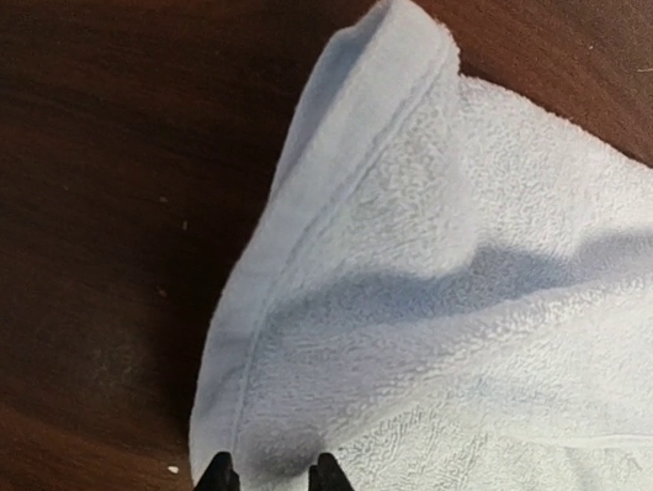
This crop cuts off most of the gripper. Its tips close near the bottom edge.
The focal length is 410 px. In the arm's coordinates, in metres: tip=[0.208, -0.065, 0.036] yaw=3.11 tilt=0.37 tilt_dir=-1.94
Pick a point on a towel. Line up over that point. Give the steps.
Towel: at (433, 318)
Going straight down, the gripper lands at: (270, 459)
Gap right in the picture ~ 0.047 m
Gap up in the picture ~ 0.034 m
Picture right, in the arm's axes = (cos(yaw), sin(yaw)) = (cos(3.11), sin(3.11)) = (-1.000, 0.032)
Picture up, in the arm's axes = (-sin(yaw), cos(yaw)) = (-0.032, -1.000)
Move = gap right * picture right + gap up * picture up = 0.047 * (-1.000, 0.032) + 0.034 * (-0.032, -1.000) = (-0.048, -0.032) m
Target = tip + move = (0.208, -0.065) + (-0.048, -0.032) = (0.160, -0.097) m
Distance to move = sqrt((-0.048)**2 + (-0.032)**2) = 0.058 m
Lined up to begin with (within 0.02 m)? 0.058 >= 0.02, so no
